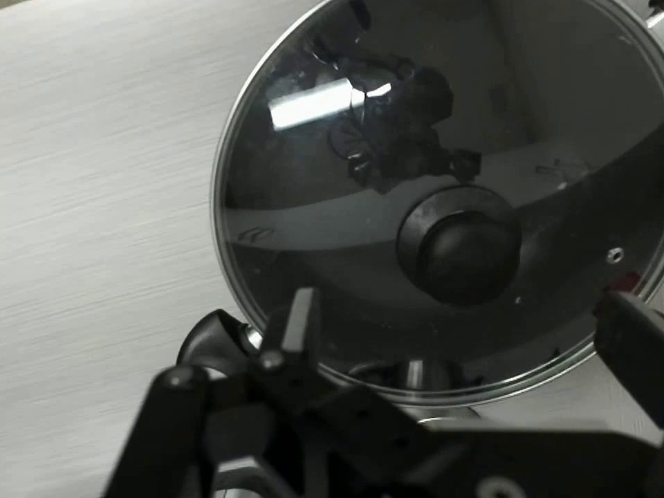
distance camera to the knob at (467,259): 8.7 inches
further back: the spot at (413,260) or the spot at (153,203): The spot at (153,203)
camera-to-spot at (133,418) distance: 18.5 inches
farther from camera (the spot at (212,427) vs the spot at (281,254)): The spot at (281,254)
sensor-to-spot at (29,108) distance: 13.9 inches
depth at the spot at (203,357): 11.9 inches
measured distance the knob at (467,259) to the spot at (153,203): 9.8 inches
the spot at (413,260) to the spot at (281,254) dist: 3.2 inches
